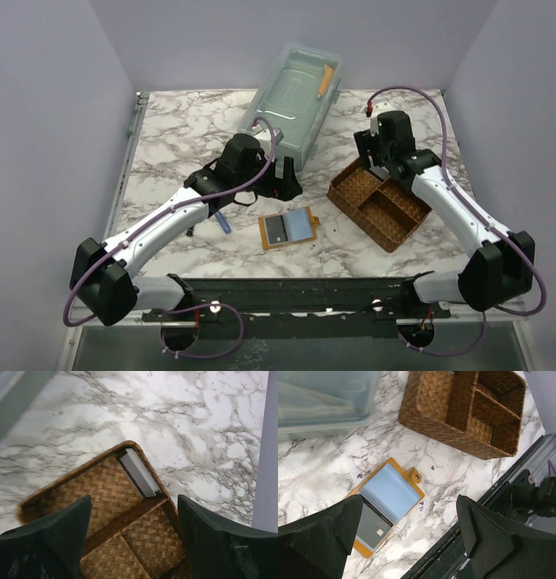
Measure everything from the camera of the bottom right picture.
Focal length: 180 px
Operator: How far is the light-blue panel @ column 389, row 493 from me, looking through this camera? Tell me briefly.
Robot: Around 31.2 centimetres.
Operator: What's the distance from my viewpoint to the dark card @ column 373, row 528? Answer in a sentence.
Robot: That's 30.5 centimetres.
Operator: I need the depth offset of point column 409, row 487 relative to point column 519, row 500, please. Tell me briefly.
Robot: Around -13.0 centimetres, I think.
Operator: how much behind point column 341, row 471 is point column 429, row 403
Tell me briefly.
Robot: About 8.4 centimetres further away.
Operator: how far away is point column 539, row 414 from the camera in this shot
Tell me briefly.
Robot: 59.3 centimetres or so.
